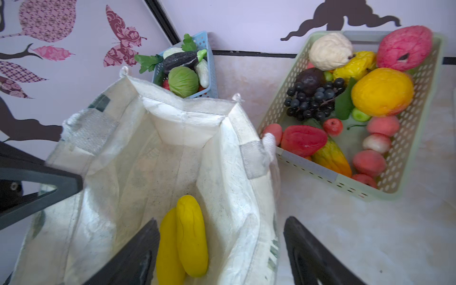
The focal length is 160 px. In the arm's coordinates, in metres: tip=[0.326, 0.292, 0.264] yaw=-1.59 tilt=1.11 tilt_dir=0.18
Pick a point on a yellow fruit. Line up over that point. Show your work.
Yellow fruit: at (382, 93)
Going straight down, the gripper lands at: (255, 238)
Error right in the image ≈ 0.214 m
Error up in the image ≈ 0.176 m
Image right, in the arm's axes = (cos(yaw), sin(yaw)) = (cos(-1.59), sin(-1.59)) = (-0.019, -1.000)
Image up, in the arm's axes = (-sin(yaw), cos(yaw)) = (1.000, -0.019)
Move = error right · image right + error up · image up = 0.214 · (-0.019, -1.000) + 0.176 · (1.000, -0.019) = (0.172, -0.217) m
Target = tip + move = (0.326, 0.292) + (0.172, -0.217) = (0.498, 0.075) m
Distance to move = √(0.172² + (-0.217)²) = 0.277 m
Already lined up (within 0.02 m)? 0.277 ≥ 0.02, so no
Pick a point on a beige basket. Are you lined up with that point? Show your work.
Beige basket: at (391, 181)
Going straight down, the gripper lands at: (255, 238)
Error right in the image ≈ 0.179 m
Error up in the image ≈ 0.059 m
Image right, in the arm's axes = (cos(yaw), sin(yaw)) = (cos(-1.59), sin(-1.59)) = (-0.019, -1.000)
Image up, in the arm's axes = (-sin(yaw), cos(yaw)) = (1.000, -0.019)
Move = error right · image right + error up · image up = 0.179 · (-0.019, -1.000) + 0.059 · (1.000, -0.019) = (0.056, -0.180) m
Target = tip + move = (0.326, 0.292) + (0.056, -0.180) = (0.382, 0.112) m
Distance to move = √(0.056² + (-0.180)²) = 0.189 m
Lined up (within 0.02 m)? 0.189 ≥ 0.02, so no
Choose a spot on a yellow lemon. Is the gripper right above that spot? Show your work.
Yellow lemon: at (361, 63)
Going straight down, the gripper lands at: (255, 238)
Error right in the image ≈ 0.230 m
Error up in the image ≈ 0.267 m
Image right, in the arm's axes = (cos(yaw), sin(yaw)) = (cos(-1.59), sin(-1.59)) = (-0.019, -1.000)
Image up, in the arm's axes = (-sin(yaw), cos(yaw)) = (1.000, -0.019)
Move = error right · image right + error up · image up = 0.230 · (-0.019, -1.000) + 0.267 · (1.000, -0.019) = (0.263, -0.235) m
Target = tip + move = (0.326, 0.292) + (0.263, -0.235) = (0.589, 0.057) m
Distance to move = √(0.263² + (-0.235)²) = 0.353 m
Lined up (within 0.02 m)? 0.353 ≥ 0.02, so no
